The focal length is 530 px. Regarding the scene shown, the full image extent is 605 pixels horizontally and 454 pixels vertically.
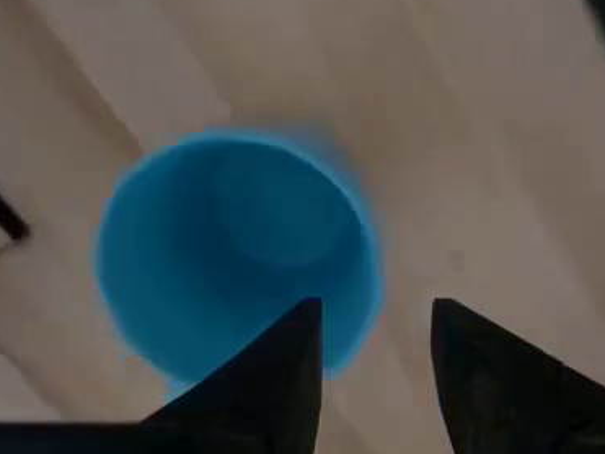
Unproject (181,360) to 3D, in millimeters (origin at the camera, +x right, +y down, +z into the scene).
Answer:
(-40, 44, 178)

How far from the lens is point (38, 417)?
302 mm

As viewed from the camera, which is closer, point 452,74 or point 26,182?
point 452,74

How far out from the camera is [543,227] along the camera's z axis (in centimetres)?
24.3

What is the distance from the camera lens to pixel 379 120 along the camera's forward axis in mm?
238

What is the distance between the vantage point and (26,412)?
30.2 cm

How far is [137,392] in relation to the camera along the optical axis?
0.29 metres

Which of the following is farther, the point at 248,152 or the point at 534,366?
the point at 248,152

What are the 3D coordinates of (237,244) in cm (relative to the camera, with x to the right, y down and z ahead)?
(-3.1, 0.8, 25.6)

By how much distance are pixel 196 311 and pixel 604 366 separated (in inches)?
8.20

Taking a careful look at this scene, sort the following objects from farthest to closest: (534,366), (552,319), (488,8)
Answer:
(552,319) > (488,8) > (534,366)

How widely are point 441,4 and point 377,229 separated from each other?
0.338ft

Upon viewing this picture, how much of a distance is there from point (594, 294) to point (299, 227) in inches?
5.88

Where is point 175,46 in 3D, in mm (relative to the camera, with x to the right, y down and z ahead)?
(-56, -80, 238)

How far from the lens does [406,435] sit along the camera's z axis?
0.28 metres

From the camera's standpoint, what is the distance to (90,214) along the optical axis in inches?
10.44

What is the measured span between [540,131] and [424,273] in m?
0.09

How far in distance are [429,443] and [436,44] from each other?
0.21m

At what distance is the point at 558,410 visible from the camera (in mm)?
60

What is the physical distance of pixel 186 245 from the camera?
0.719 feet

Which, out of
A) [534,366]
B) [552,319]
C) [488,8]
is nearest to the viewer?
[534,366]

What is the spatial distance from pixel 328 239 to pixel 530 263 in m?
0.10
